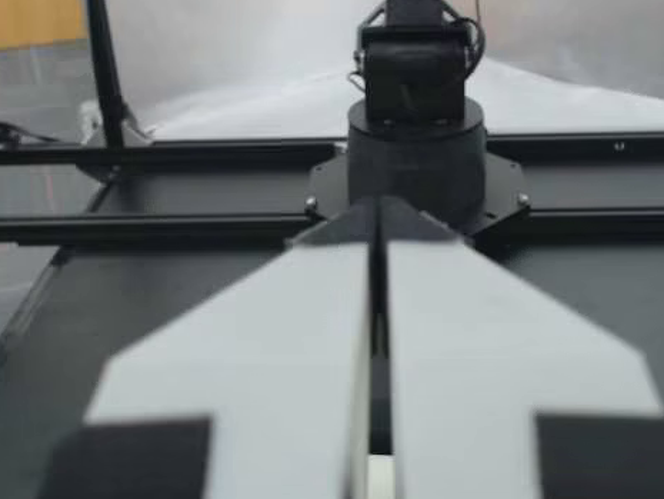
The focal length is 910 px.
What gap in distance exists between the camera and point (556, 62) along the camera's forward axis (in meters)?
1.17

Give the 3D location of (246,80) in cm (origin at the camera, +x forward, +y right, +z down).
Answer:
(116.6, -10.9, -21.6)

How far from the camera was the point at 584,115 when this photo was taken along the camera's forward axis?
1.06 m

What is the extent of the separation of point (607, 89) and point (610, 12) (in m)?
0.10

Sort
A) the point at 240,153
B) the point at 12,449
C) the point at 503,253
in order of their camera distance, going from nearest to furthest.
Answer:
the point at 12,449
the point at 503,253
the point at 240,153

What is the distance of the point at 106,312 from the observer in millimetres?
708

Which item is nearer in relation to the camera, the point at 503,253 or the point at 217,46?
the point at 503,253

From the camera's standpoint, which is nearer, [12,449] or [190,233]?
[12,449]

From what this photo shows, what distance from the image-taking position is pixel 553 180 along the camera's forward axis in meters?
0.89

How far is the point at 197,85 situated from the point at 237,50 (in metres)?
0.07

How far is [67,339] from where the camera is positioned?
677mm

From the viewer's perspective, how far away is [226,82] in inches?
45.57

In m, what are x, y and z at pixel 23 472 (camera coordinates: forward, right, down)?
(0.552, -0.184, 0.133)

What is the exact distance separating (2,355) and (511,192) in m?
0.43

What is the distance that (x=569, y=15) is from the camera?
114.1cm

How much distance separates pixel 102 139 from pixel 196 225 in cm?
31.4

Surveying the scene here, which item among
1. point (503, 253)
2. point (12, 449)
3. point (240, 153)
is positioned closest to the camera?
point (12, 449)

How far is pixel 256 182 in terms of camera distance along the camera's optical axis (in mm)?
916

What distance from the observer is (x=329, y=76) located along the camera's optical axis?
1205 millimetres

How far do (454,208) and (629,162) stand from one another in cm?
28.5

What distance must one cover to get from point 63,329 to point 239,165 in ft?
1.05

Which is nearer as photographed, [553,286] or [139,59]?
[553,286]

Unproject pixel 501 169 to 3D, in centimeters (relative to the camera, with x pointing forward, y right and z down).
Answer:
(83.3, 15.7, -7.4)
